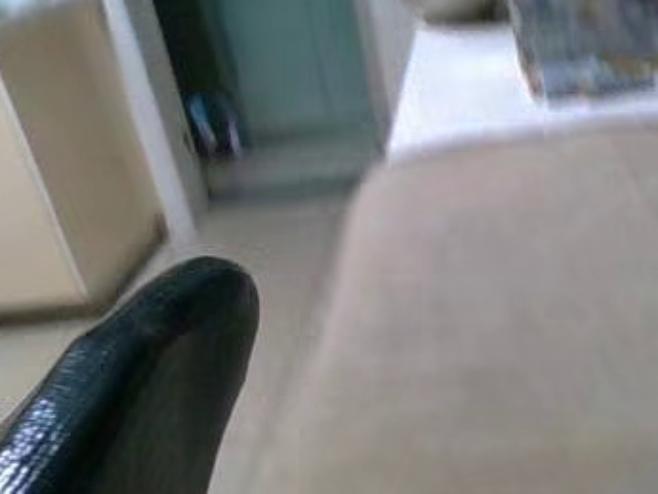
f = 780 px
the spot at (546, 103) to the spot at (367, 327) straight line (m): 0.269
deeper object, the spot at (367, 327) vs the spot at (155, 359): spot at (367, 327)
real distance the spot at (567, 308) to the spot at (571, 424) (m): 0.062
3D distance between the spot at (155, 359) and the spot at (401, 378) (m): 0.173
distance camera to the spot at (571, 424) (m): 0.206
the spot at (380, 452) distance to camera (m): 0.212
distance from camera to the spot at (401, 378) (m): 0.241
